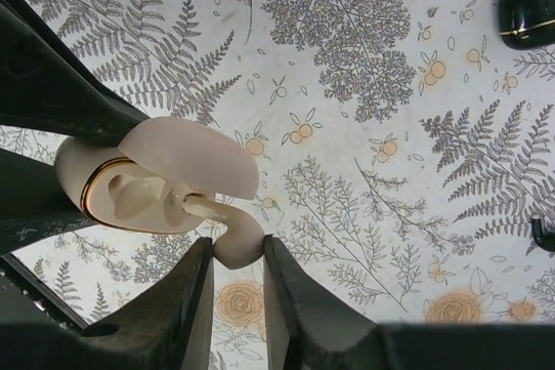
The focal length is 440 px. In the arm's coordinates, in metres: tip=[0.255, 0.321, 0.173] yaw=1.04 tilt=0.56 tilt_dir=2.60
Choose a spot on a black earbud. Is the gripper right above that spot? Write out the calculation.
Black earbud: at (548, 240)
Spot straight below the gripper: (238, 245)
Offset right in the picture ≈ 0.226 m
Offset up in the picture ≈ -0.074 m
Picture right, in the arm's axes = (cos(yaw), sin(yaw)) = (cos(1.04), sin(1.04)) = (0.506, 0.862)
Picture up, in the arm's axes = (-sin(yaw), cos(yaw)) = (-0.862, 0.506)
Move = offset right · picture right + offset up · picture up = 0.226 · (0.506, 0.862) + (-0.074) · (-0.862, 0.506) = (0.178, 0.157) m
Target = tip + move = (0.255, 0.321) + (0.178, 0.157) = (0.433, 0.478) m
Distance to move = √(0.178² + 0.157²) = 0.237 m
Lined up (within 0.02 m)? 0.237 ≥ 0.02, so no
